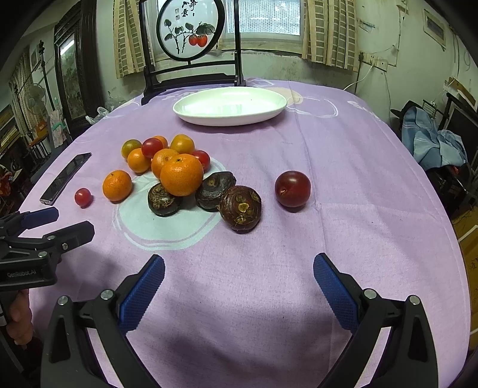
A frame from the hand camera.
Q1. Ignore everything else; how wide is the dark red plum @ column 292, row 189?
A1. 3.8 cm.

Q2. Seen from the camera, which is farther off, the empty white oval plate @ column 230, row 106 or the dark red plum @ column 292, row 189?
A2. The empty white oval plate.

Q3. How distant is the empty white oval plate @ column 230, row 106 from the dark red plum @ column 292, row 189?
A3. 32.5 cm.

